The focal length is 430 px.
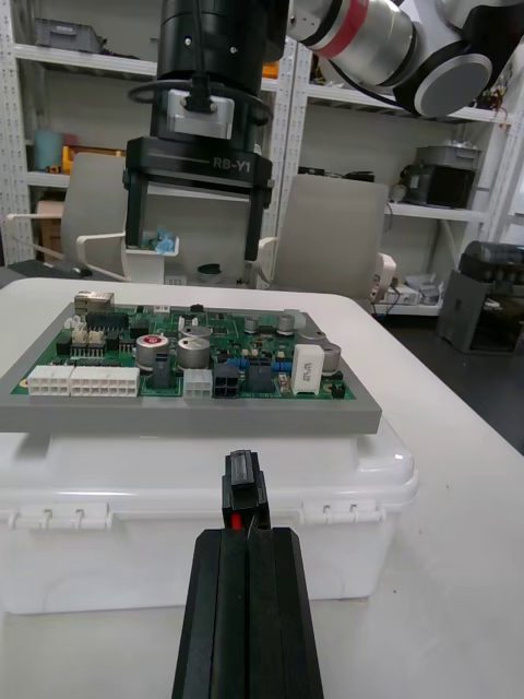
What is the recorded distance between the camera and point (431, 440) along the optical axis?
47.3 centimetres

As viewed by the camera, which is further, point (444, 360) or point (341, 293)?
point (444, 360)

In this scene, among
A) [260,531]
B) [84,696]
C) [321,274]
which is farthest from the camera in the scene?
[321,274]

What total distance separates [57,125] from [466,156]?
243.8 cm

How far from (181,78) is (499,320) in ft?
9.142

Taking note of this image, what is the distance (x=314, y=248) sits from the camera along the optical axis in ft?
5.904

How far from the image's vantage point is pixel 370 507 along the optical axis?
240mm

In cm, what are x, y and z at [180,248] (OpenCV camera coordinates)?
(-48.3, -61.9, 266.6)

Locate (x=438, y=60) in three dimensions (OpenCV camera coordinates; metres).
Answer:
(0.156, -0.250, 0.367)

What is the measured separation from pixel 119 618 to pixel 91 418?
0.465 feet

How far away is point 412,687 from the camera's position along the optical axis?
0.237 metres

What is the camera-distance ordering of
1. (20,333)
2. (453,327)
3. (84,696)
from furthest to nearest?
(453,327)
(20,333)
(84,696)

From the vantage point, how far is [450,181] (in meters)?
2.639

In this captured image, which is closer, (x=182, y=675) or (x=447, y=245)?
(x=182, y=675)

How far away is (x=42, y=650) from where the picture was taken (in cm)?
23.5

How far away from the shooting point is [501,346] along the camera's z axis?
268.8 centimetres

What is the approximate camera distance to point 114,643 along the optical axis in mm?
243

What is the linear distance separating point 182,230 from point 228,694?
8.896 ft

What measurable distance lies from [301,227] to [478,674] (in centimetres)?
169.7

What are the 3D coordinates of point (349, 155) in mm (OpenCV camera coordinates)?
(601, -1263, 2797)

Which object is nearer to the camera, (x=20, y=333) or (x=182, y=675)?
(x=182, y=675)

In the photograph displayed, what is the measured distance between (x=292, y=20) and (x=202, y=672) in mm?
442

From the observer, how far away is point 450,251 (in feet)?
9.354
